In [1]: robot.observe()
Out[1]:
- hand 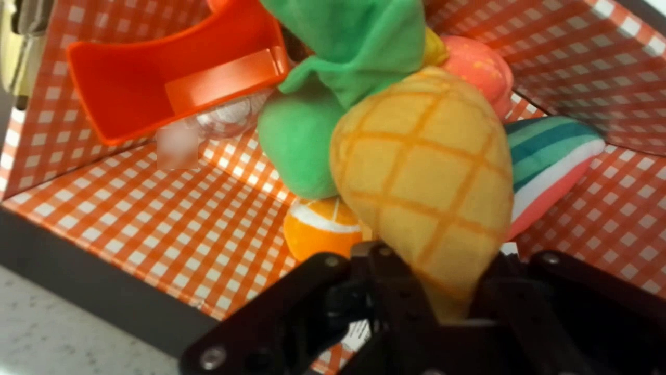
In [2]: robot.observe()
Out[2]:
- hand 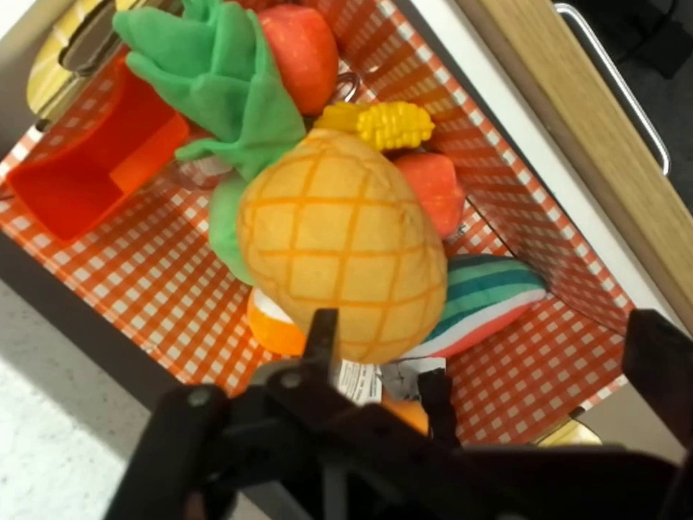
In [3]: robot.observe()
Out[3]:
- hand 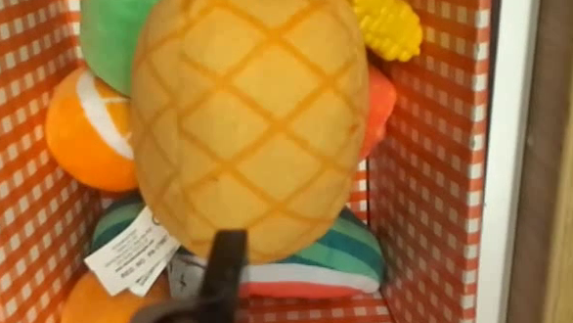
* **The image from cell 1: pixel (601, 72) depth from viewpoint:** 6 in
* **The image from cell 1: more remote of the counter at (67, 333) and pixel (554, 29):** Pixel (554, 29)
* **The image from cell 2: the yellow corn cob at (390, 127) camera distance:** 9 in
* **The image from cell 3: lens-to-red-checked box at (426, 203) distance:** 11 in
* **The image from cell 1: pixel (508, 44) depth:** 7 in
